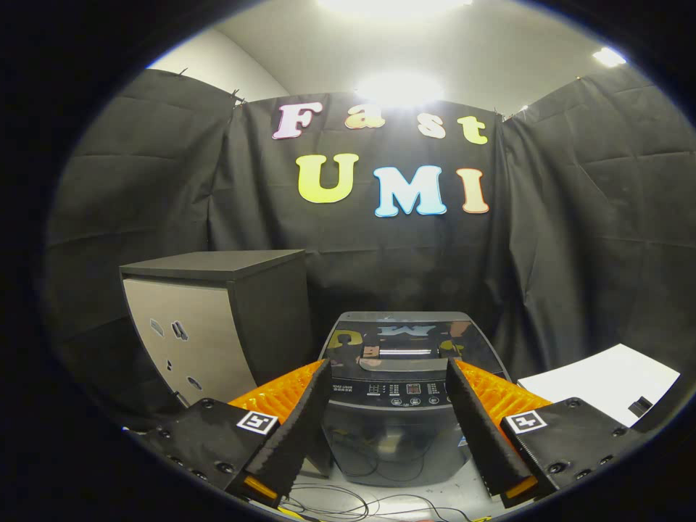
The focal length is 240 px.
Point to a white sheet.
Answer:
(602, 380)

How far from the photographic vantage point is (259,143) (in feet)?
3.625

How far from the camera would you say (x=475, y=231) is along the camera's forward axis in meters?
1.074

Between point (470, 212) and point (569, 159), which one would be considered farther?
point (470, 212)

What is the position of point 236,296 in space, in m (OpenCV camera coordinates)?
(-0.165, 0.056, 0.317)

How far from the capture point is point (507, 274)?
1016mm

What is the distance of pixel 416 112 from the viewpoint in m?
1.108

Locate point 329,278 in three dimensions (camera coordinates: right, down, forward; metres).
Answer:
(-0.089, 0.095, 1.120)

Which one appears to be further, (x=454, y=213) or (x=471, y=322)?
(x=454, y=213)

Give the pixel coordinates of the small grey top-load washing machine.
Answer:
(399, 405)

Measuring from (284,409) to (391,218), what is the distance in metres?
1.091

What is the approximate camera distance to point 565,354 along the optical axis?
0.563 metres

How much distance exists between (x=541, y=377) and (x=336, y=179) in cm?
122.4

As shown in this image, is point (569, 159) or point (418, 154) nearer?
point (569, 159)

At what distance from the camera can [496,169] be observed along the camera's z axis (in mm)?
1058

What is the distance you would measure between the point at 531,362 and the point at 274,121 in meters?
1.983

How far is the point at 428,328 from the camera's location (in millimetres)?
547

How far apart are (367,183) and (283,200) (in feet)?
1.422

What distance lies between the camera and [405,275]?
1090 mm
